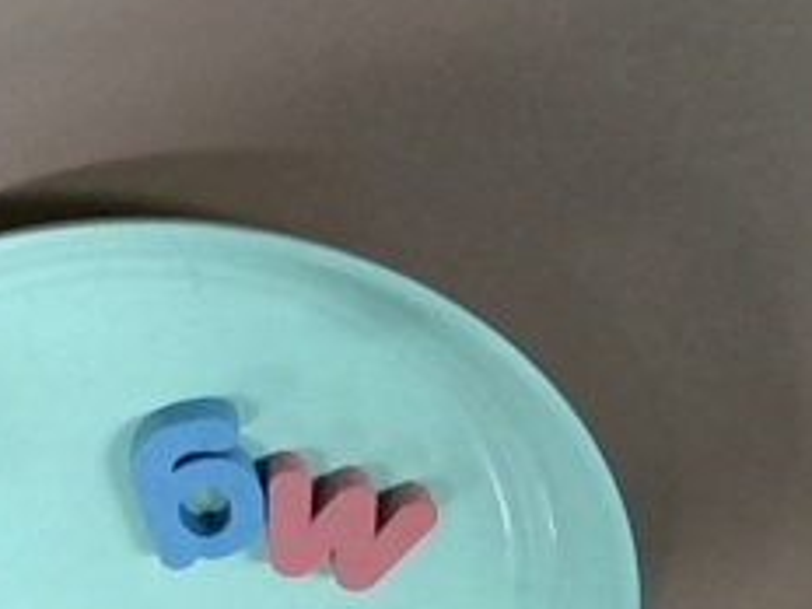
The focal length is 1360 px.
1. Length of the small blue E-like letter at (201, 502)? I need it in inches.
1.3
